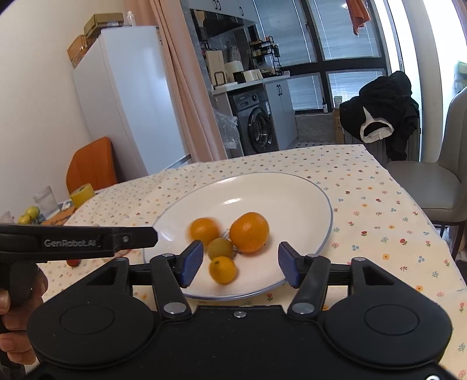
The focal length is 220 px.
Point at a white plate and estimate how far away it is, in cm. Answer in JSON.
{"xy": [297, 211], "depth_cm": 24.6}
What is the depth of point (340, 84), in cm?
218.8
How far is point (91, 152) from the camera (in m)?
1.06
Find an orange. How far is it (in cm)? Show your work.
Pixel: (250, 230)
Edges: (234, 245), (265, 220)
Span in the image = sqrt((265 - 234)^2 + (245 - 220)^2) = 40 px
Real span ≈ 3.9 cm
Distance = focal length * real span / span in the image = 220 * 3.9 / 40 = 21.4 cm
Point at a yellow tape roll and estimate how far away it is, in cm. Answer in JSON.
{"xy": [85, 193], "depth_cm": 51.5}
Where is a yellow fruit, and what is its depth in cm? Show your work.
Pixel: (222, 269)
Edges: (211, 276), (234, 263)
Span in the image = sqrt((234 - 211)^2 + (276 - 263)^2) = 26 px
Real span ≈ 2.4 cm
Distance = focal length * real span / span in the image = 220 * 2.4 / 26 = 20.3 cm
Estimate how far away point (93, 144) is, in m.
1.06
